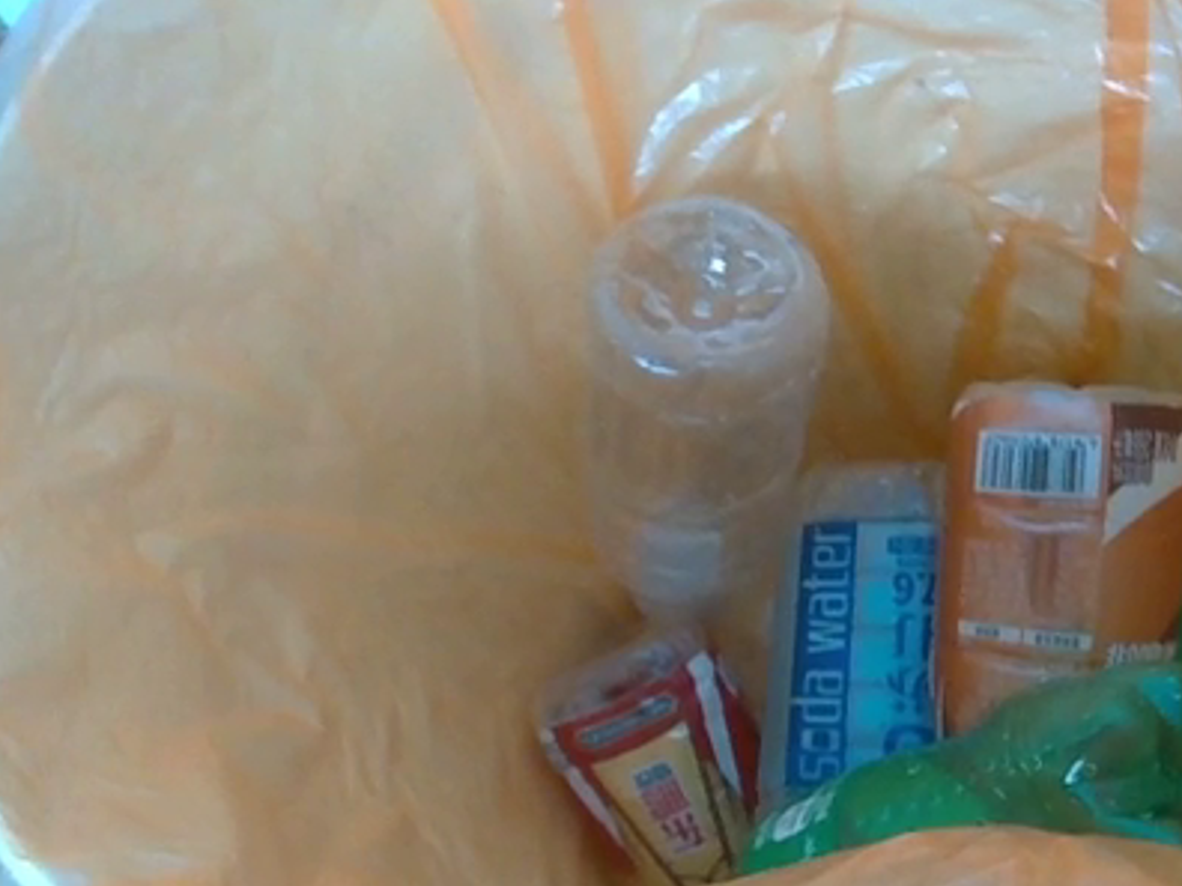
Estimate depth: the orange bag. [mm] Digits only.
238
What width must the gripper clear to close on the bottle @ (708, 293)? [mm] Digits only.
56
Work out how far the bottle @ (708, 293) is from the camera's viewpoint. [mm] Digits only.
280
